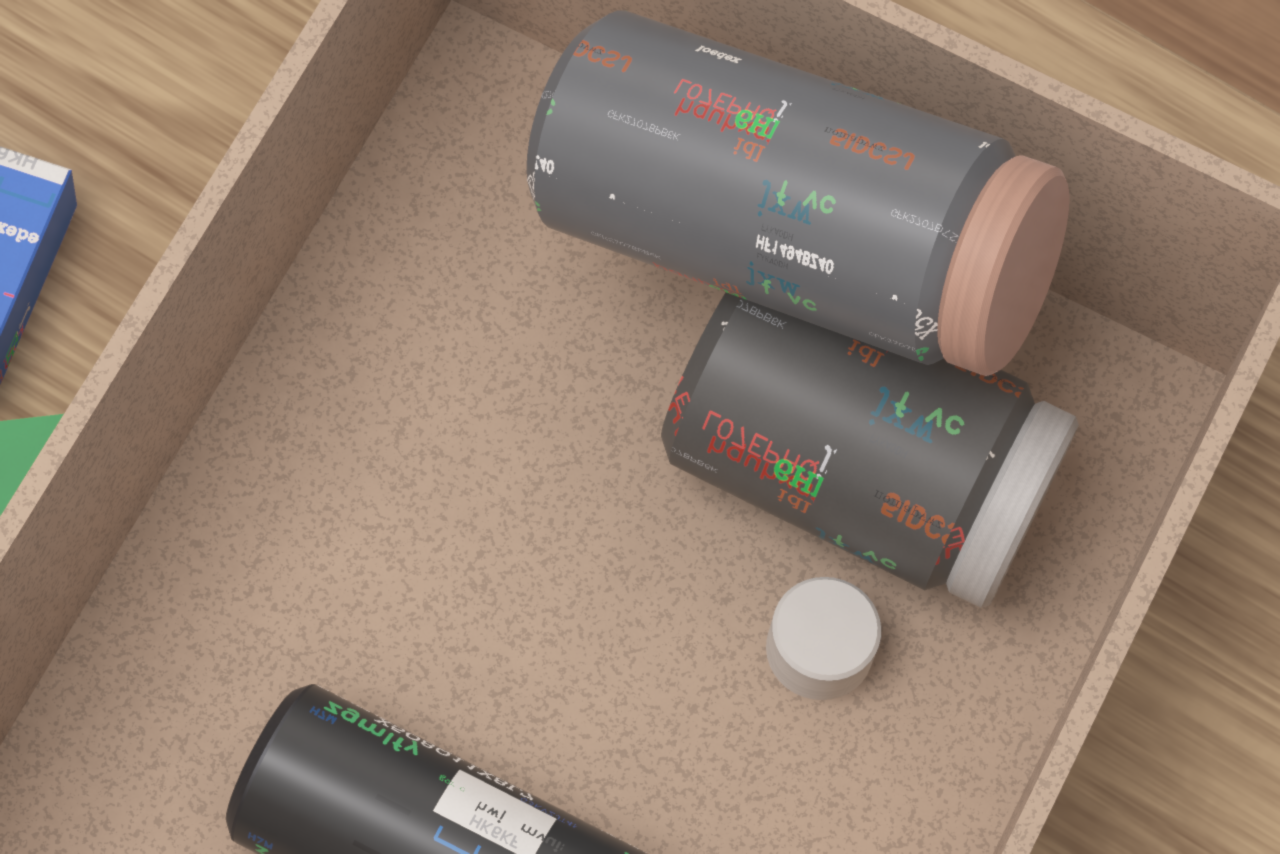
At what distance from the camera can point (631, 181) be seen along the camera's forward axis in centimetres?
113.8

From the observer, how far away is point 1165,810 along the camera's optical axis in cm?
120.0

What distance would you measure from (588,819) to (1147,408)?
9.07 inches

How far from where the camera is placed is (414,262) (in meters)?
1.249

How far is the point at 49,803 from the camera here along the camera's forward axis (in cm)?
117.3

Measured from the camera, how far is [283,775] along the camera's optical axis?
3.699 ft

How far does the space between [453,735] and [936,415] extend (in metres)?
0.180

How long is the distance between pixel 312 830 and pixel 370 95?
25.2 centimetres

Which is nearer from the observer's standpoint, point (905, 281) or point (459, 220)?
point (905, 281)

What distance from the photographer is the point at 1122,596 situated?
1.157 meters

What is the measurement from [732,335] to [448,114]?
0.156 metres

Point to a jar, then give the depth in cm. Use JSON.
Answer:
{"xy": [797, 192], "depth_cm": 111.9}

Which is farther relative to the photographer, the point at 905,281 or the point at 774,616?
the point at 774,616

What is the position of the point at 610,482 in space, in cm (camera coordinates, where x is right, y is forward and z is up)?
(-0.9, 122.5, -1.8)

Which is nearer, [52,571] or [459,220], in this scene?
[52,571]

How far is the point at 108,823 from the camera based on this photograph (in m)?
1.172

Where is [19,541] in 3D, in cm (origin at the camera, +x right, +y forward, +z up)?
(-17.6, 108.6, -3.2)

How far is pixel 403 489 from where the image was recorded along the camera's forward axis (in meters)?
1.219
